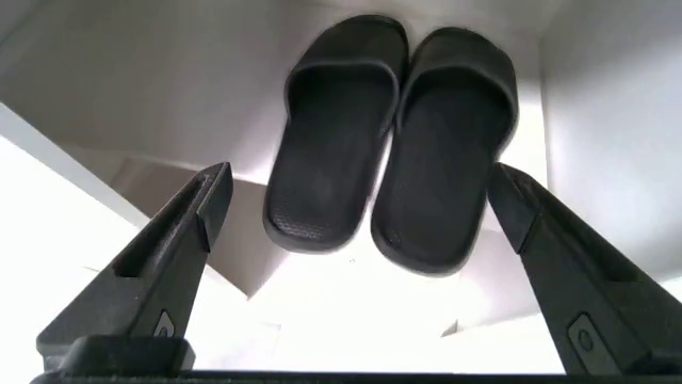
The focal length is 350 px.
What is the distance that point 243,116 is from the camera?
0.292 metres

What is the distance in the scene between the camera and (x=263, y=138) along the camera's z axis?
28.0 centimetres

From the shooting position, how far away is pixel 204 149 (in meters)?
0.288

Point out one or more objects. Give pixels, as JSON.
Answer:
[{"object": "black slippers", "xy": [331, 139]}]
